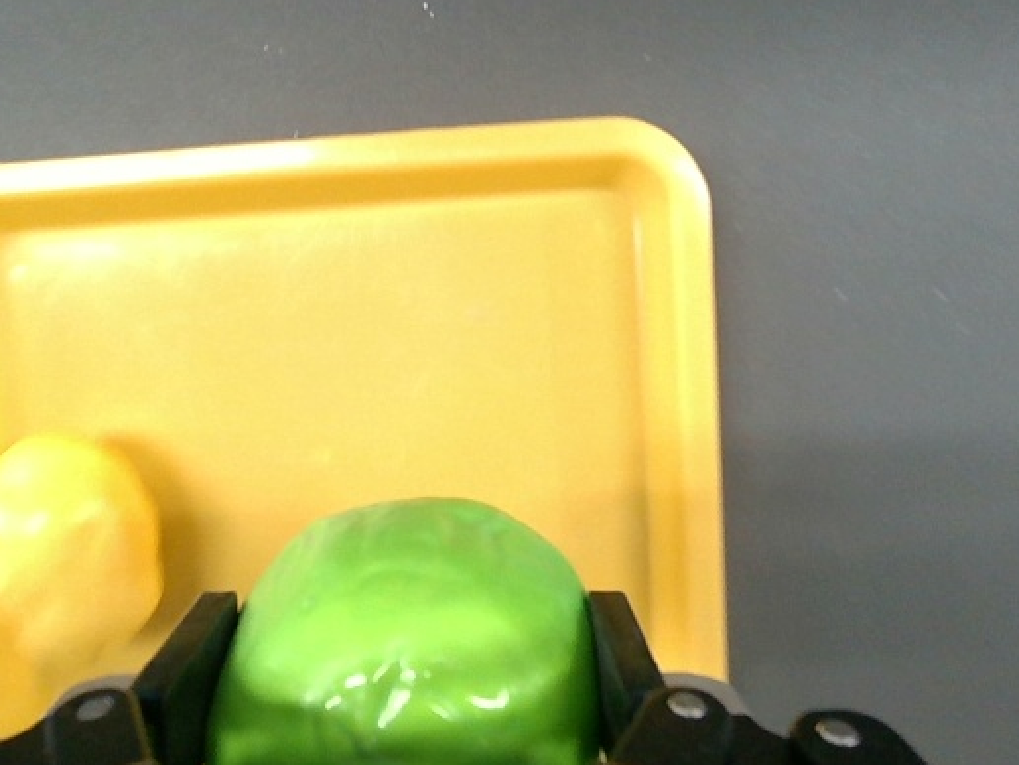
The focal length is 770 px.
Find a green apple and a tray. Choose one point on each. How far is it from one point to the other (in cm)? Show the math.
Green apple: pixel (408, 681), depth ≈ 11.9 cm
Tray: pixel (308, 330), depth ≈ 32.4 cm
Gap in the image plane ≈ 8.3 cm
Depth gap = 32.4 − 11.9 = 20.5 cm
Distance = √(gap in the image plane² + depth gap²) = √(8.3² + 20.5²) = 22.1 cm
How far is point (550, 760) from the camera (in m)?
0.123
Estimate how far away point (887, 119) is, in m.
0.317
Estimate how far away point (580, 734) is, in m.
0.127
